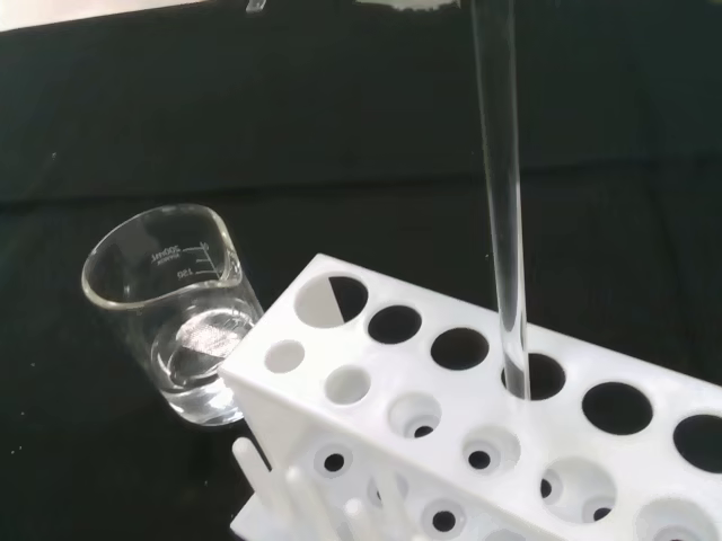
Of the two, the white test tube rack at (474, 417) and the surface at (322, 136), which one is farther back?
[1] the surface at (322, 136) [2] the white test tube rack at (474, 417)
[1] the surface at (322, 136)
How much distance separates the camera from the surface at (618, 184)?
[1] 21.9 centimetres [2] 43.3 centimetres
[2] 43.3 centimetres
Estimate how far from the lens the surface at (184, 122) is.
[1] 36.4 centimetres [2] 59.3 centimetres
[2] 59.3 centimetres
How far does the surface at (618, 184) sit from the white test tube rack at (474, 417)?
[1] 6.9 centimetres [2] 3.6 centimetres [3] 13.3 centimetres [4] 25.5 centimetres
[4] 25.5 centimetres
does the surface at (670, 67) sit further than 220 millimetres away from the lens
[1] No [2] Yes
[2] Yes
